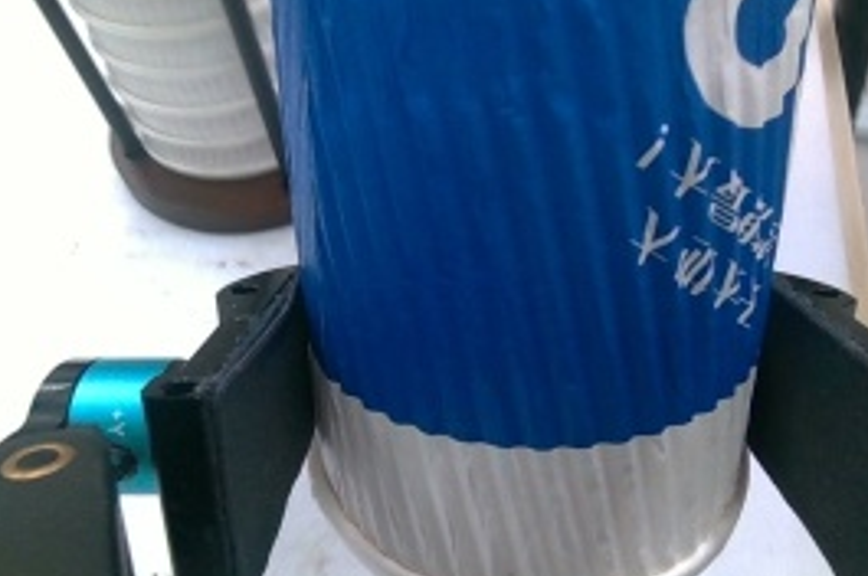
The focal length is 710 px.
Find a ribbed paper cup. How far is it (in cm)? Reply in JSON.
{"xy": [542, 67], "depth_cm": 5.9}
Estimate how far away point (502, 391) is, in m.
0.07
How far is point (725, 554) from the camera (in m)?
0.18
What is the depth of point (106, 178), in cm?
26.7
